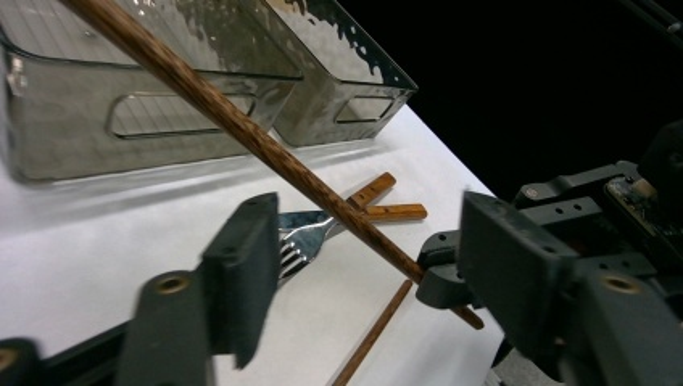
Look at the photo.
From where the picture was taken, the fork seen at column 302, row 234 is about 24.8 cm away.
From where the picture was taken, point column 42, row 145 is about 15.6 cm away.
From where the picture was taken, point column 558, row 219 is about 16.0 cm away.
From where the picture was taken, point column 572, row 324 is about 6.6 cm away.
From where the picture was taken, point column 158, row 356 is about 4.9 cm away.
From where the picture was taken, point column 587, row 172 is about 17.3 cm away.
